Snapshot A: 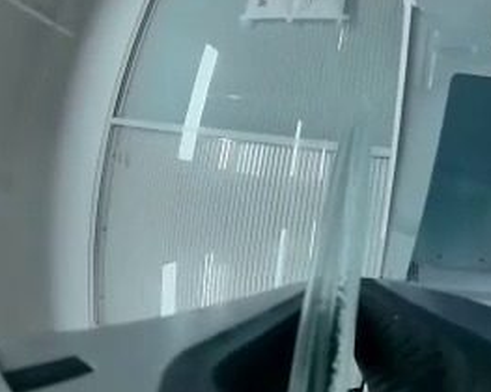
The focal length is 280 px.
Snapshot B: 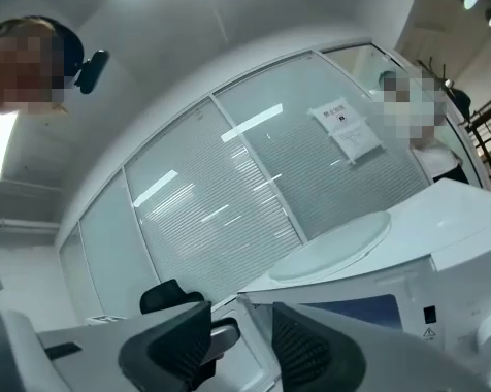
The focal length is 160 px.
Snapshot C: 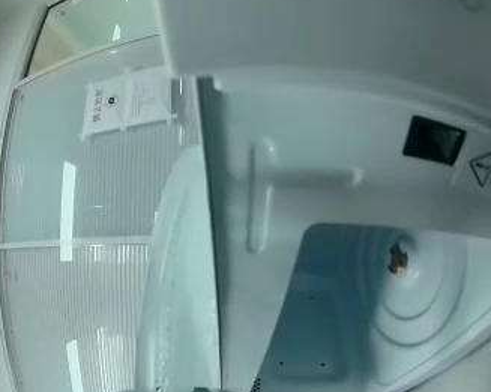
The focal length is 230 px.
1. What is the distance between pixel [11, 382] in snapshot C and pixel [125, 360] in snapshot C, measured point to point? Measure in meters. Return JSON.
{"value_m": 1.00}
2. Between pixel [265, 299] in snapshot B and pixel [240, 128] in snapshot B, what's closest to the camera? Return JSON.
{"value": "pixel [265, 299] in snapshot B"}
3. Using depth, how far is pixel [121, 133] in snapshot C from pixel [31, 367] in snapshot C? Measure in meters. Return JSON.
{"value_m": 1.42}
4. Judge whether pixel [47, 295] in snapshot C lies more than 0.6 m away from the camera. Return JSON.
{"value": true}
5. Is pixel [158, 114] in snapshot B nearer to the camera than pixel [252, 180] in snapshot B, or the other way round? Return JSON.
{"value": "pixel [252, 180] in snapshot B"}
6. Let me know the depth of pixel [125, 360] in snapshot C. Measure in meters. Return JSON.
{"value_m": 0.72}
